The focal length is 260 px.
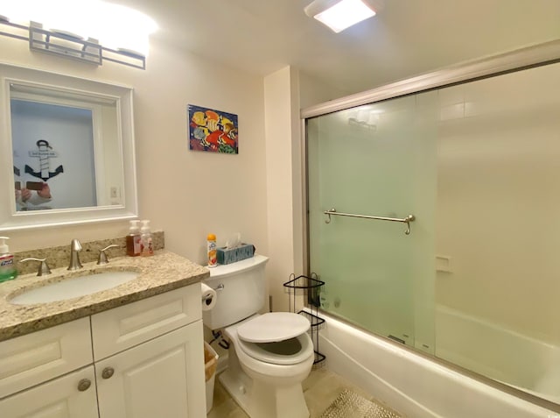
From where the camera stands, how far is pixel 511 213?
1.73 m

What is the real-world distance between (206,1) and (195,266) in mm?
1133

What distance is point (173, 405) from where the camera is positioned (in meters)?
1.04

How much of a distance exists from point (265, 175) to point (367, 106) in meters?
0.83

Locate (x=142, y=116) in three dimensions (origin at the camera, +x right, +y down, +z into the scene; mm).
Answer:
(-717, -483, 1373)

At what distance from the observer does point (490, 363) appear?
5.14 feet

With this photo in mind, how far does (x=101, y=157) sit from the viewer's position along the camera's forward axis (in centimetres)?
127

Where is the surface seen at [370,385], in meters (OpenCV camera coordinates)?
(0.53, 1.03, 1.54)

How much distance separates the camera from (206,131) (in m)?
1.61

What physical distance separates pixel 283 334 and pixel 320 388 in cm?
56

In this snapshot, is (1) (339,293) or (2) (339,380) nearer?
(2) (339,380)

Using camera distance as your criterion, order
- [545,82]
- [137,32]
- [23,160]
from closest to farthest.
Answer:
[23,160]
[137,32]
[545,82]

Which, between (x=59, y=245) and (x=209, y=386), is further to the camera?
(x=209, y=386)

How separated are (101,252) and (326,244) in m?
1.43

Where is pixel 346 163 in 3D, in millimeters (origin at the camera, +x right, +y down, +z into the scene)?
(475, -327, 1895)

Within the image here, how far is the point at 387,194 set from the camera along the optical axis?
1.73 metres

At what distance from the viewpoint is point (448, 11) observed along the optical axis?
124 centimetres

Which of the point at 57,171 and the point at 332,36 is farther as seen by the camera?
the point at 332,36

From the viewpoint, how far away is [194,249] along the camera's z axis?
1607 mm

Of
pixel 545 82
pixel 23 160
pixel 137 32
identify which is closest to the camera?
pixel 23 160

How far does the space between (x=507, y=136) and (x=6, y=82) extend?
2.63m

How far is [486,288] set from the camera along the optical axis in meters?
1.83

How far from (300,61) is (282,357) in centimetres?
174
